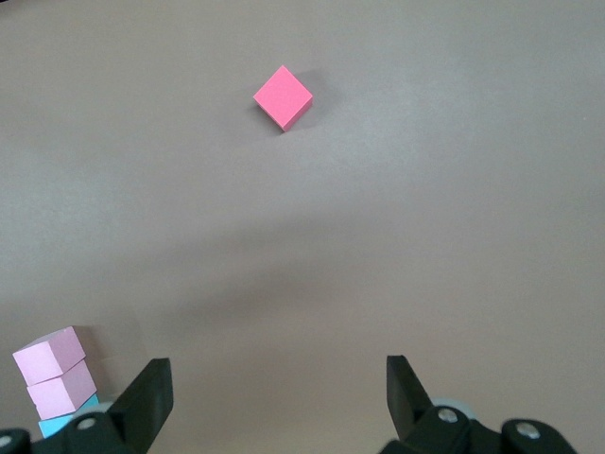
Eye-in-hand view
fingertip distance (the pink block at pixel <285, 98>): 16.1 in
